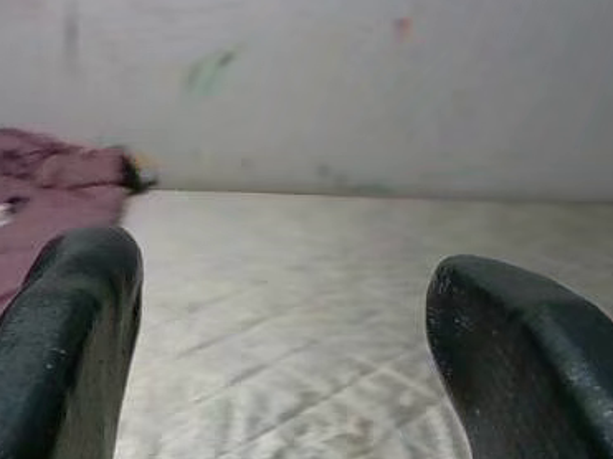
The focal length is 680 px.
Q: Is point x=25, y=225 nearer the camera than point x=579, y=324 is? Yes or no?
A: No
Q: Roughly how far is point x=475, y=304 from point x=579, y=324 in the actual scene? Answer in a sentence.
A: I get 0.7 in.
Q: What is the direct line distance between point x=57, y=312 and point x=25, y=225? Tell me briefly.
A: Roughly 49.5 in.
Q: Is the gap between the camera and point x=567, y=431 smaller than 2 in? Yes or no?
A: No
Q: Need to know how much deeper point x=475, y=304 is than point x=57, y=312. Answer in a sentence.
A: Point x=475, y=304 is 0.9 in farther back.
